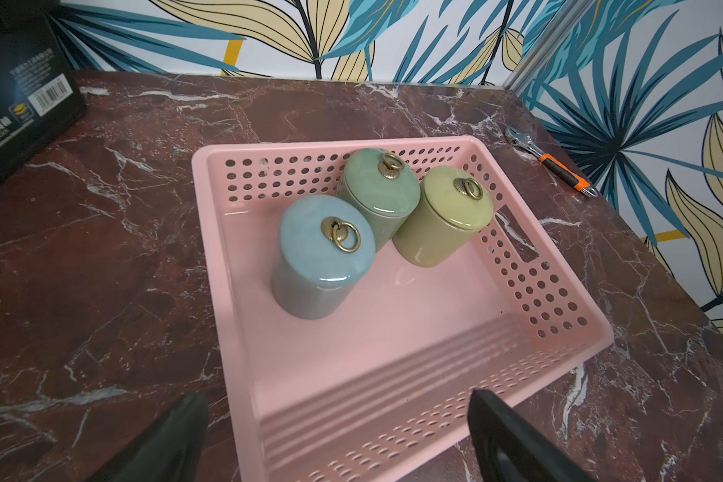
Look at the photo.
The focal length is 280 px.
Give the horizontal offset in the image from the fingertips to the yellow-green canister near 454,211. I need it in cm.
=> 11.5 right
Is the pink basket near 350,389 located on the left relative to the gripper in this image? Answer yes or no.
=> No.
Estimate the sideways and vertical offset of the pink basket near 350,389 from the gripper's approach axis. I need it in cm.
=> 1.2 right, 13.7 down
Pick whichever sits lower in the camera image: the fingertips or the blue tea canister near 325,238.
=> The fingertips.
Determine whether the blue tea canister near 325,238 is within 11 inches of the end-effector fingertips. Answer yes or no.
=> Yes.
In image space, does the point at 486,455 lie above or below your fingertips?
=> Below.
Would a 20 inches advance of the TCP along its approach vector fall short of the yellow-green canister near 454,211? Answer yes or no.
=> No.
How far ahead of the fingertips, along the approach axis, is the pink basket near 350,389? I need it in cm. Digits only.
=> 10.8
